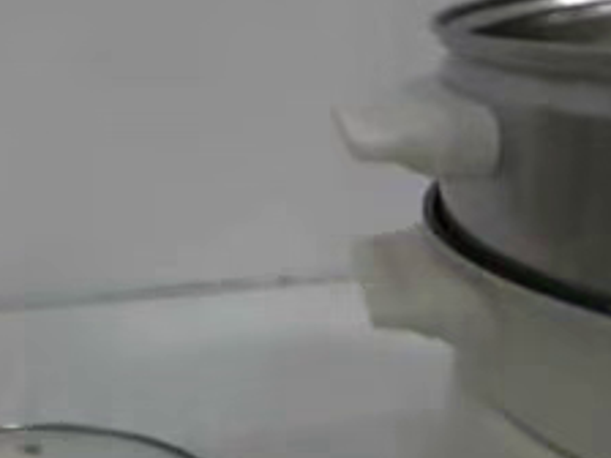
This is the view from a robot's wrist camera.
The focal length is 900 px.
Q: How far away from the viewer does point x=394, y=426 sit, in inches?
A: approximately 19.8 in
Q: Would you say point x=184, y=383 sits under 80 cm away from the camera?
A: yes
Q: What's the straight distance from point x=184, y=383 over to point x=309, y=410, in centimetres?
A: approximately 8.4 cm
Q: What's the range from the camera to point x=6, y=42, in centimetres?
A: approximately 62.4 cm
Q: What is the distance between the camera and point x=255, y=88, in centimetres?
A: approximately 66.4 cm
